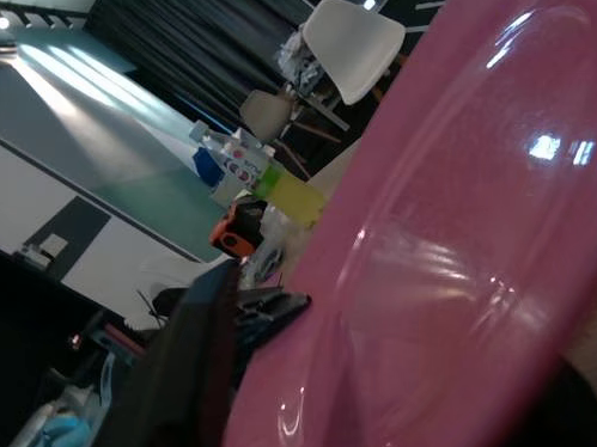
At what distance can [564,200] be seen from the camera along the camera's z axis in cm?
10.3

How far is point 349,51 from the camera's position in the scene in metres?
1.94

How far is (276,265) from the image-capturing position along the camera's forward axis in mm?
723

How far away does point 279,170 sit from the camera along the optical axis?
666mm

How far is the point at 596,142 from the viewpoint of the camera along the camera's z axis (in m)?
0.10

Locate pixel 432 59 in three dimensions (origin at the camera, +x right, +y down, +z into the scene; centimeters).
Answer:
(5.4, -6.6, 19.4)

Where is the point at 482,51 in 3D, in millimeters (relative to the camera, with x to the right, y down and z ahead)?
(63, -58, 164)

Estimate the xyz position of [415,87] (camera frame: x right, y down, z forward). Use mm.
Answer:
(48, -56, 199)

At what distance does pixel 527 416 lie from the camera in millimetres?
78

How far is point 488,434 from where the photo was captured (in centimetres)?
8.8

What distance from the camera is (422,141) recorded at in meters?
0.18

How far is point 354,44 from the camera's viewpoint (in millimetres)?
1929
